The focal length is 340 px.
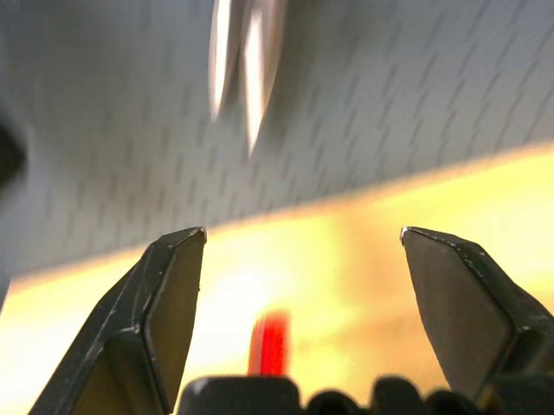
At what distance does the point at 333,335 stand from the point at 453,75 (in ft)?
0.62

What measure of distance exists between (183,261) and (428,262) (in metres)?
0.06

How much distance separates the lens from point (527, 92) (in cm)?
23.7

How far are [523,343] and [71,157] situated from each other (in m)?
0.25

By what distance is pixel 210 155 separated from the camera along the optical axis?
0.24m

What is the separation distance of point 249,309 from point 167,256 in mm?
190

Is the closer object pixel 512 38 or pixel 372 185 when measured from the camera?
pixel 512 38

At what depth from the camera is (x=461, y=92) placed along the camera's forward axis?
23.0cm

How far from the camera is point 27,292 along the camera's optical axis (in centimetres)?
31.4

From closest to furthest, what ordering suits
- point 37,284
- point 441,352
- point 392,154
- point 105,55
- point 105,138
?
point 441,352 → point 105,55 → point 105,138 → point 392,154 → point 37,284

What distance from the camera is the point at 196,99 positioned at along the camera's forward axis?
0.667ft

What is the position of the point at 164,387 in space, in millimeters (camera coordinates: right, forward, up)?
(-22, 67, -35)

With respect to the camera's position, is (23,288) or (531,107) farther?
(23,288)

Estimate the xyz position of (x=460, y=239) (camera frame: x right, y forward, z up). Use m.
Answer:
(0.045, 0.083, -0.007)

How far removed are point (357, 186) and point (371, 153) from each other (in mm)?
33

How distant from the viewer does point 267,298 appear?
257 mm

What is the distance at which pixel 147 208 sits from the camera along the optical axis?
0.27 meters

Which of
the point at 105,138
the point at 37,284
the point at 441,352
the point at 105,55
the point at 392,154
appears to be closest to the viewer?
the point at 441,352

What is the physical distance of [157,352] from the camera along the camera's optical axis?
0.07m

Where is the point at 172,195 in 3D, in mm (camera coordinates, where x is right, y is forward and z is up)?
(-80, 265, 11)

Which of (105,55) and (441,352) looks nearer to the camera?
(441,352)

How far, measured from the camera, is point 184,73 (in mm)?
190

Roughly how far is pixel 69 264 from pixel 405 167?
0.31 metres
